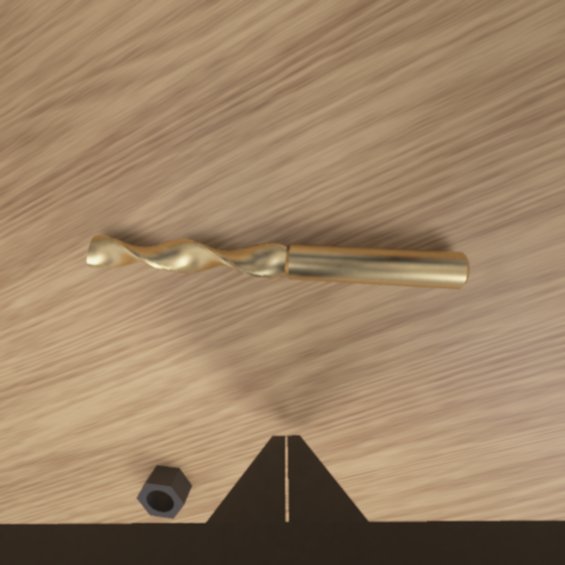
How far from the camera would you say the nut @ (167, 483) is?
Around 155 millimetres.
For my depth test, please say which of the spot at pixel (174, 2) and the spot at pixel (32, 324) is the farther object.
The spot at pixel (32, 324).
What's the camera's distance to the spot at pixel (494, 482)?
Around 146 millimetres.
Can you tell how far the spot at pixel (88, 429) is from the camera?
Around 162 millimetres.
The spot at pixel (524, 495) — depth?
Around 146 millimetres.
